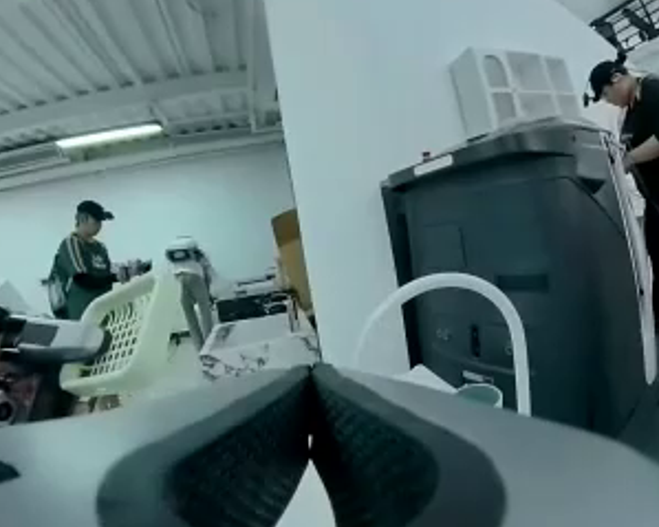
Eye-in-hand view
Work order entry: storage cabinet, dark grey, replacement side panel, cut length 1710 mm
Q: If I'm looking through this camera, how far away is the spot at pixel 62,175 in metres?
A: 3.2 m
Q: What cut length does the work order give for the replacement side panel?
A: 1710 mm
Q: What is the direct line distance between the green basket at pixel 124,334 and the spot at pixel 53,80 in metres?
A: 3.3 m
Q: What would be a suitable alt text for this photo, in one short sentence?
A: A gripper's-eye view of a white-walled indoor workspace with people standing among equipment.
Q: How much distance separates the camera from the spot at pixel 322,239 in metres?
A: 1.0 m
Q: What is the distance between the camera and the spot at pixel 25,283 in metres?
A: 3.3 m
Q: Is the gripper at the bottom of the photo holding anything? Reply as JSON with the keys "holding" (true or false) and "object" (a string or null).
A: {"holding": false, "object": null}
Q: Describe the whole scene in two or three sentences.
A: The view looks past two dark-padded gripper fingers into a bright room with white walls and a ribbed ceiling. On the left, a person in a dark top with striped sleeves stands behind a pale green basket, near a figure in light clothing. On the right, another person in dark clothes stands beside a large dark cabinet with a white compartmented shelf on top.
